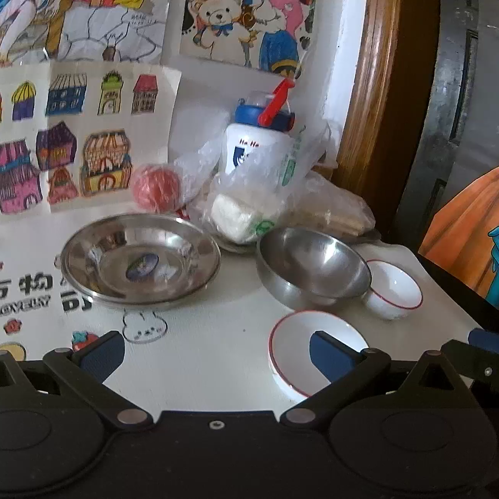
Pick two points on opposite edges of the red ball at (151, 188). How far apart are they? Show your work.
Real size: about 7.1 cm
Endpoints: (131, 188), (180, 188)
Size in pixels = 180 - 131 = 49 px
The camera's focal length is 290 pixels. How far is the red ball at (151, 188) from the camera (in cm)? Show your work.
Distance = focal length * real size / size in pixels = 290 * 7.1 / 49 = 42.0 cm
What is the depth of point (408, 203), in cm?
62.7
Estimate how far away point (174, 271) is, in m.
0.309
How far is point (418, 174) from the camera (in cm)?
57.9
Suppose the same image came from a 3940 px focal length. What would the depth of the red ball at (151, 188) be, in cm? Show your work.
Distance = focal length * real size / size in pixels = 3940 * 7.1 / 49 = 570.9 cm
